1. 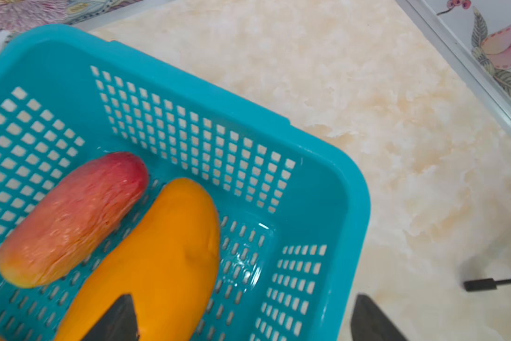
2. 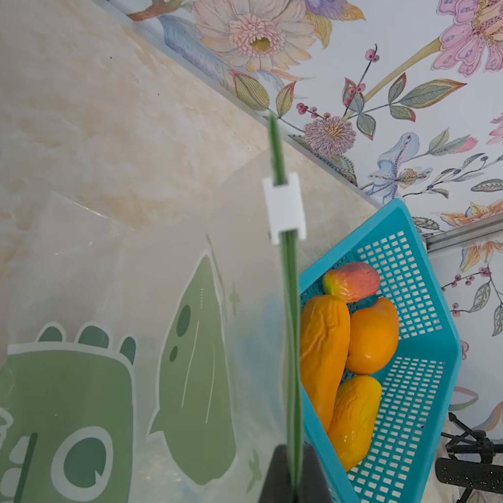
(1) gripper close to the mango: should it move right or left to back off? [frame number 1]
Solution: right
